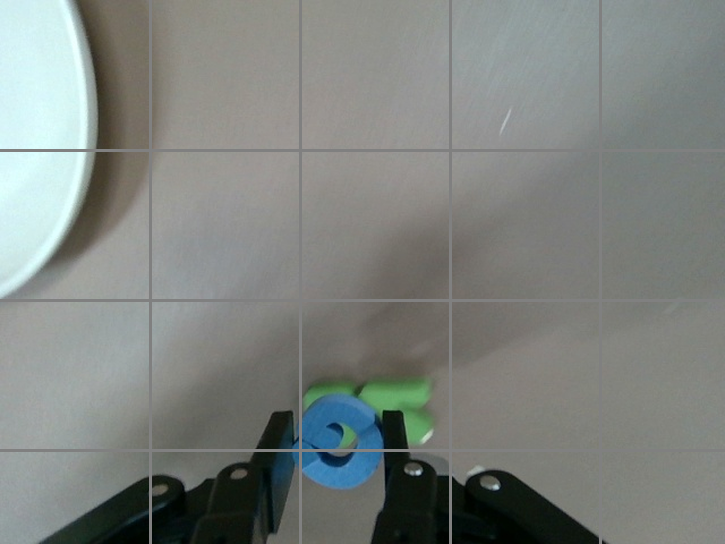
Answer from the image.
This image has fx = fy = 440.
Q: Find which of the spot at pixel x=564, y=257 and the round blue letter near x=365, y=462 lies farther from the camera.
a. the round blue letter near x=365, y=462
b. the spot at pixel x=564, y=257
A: b
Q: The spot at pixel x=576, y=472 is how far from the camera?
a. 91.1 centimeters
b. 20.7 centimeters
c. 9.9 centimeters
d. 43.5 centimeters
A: b
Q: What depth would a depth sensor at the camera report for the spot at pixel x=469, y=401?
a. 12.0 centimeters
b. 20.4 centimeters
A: b
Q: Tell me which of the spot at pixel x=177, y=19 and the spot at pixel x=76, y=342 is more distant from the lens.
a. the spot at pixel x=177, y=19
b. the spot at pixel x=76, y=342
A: b
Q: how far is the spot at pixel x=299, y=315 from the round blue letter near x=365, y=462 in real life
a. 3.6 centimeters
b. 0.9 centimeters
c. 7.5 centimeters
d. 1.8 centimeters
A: c
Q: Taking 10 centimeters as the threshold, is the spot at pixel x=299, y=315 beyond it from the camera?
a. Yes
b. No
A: a
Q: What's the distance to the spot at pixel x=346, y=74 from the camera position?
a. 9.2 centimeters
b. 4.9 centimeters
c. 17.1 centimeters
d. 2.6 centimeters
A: c
